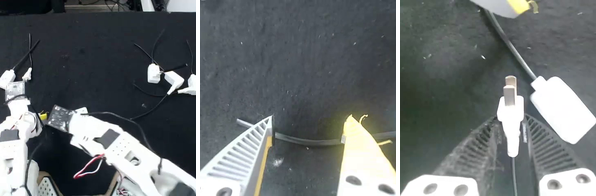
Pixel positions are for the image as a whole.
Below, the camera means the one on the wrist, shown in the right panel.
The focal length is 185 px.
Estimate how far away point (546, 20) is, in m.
0.165
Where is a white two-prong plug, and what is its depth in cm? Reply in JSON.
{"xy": [510, 107], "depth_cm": 11.2}
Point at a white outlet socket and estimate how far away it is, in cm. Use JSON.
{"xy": [563, 108], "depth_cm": 14.4}
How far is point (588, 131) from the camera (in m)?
0.169
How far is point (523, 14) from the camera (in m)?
0.160
